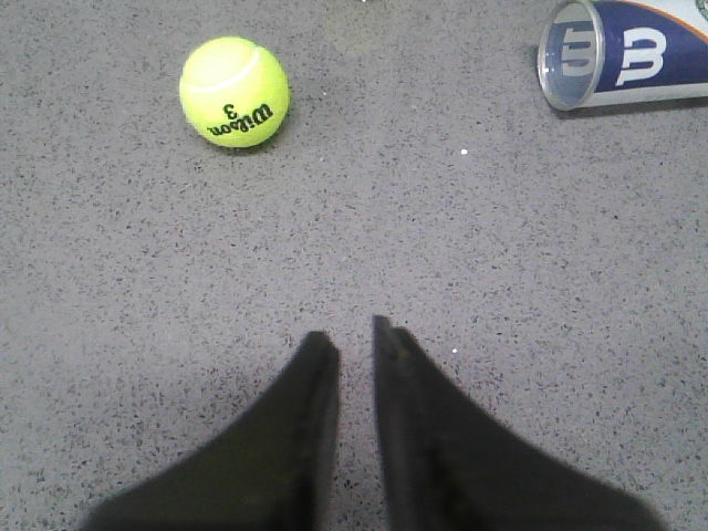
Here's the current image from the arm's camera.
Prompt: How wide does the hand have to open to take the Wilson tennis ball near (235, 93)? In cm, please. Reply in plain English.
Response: The Wilson tennis ball near (235, 93) measures 6.6 cm across.

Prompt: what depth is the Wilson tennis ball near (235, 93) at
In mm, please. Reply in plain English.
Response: The distance from the camera to the Wilson tennis ball near (235, 93) is 320 mm.

